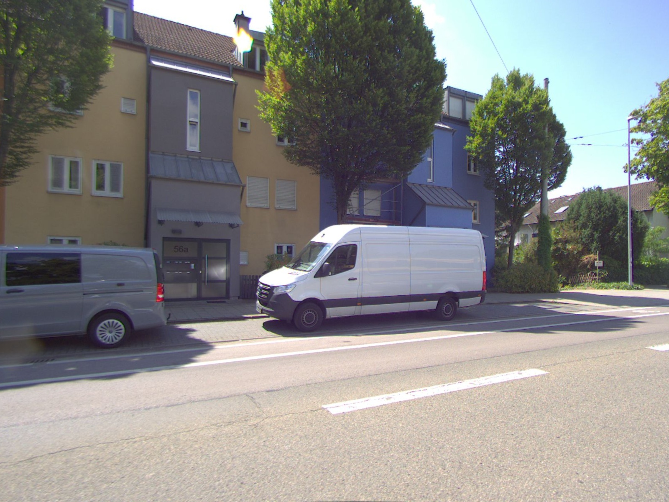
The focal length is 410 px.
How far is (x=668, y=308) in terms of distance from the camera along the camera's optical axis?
13166 mm

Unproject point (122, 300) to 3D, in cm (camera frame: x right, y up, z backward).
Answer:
(-415, -94, -836)

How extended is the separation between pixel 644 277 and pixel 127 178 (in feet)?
109

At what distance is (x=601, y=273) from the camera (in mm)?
26286

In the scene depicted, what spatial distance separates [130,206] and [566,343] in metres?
14.9

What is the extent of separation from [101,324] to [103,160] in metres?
9.37

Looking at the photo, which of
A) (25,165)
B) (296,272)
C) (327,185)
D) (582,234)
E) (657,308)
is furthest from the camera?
(582,234)

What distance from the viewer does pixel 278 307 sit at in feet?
32.4

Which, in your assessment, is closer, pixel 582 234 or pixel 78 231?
pixel 78 231

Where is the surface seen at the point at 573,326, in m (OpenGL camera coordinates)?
(5.38, -1.64, -8.94)

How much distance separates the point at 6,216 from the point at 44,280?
865 centimetres

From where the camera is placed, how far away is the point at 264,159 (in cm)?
1806

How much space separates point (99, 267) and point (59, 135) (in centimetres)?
930

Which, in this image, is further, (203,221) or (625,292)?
(625,292)

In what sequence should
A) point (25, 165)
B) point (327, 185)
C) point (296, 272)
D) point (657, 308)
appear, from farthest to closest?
point (327, 185) → point (25, 165) → point (657, 308) → point (296, 272)

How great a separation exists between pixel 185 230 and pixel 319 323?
631cm

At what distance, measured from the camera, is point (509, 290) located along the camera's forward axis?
761 inches

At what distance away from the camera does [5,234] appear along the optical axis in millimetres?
14220

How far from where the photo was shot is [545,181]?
2199 cm

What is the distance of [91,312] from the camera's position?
833 cm

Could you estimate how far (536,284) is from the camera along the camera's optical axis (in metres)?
19.9

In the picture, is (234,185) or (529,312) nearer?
(529,312)

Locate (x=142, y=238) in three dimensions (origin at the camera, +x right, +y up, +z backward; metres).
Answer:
(-7.15, 0.45, -15.88)
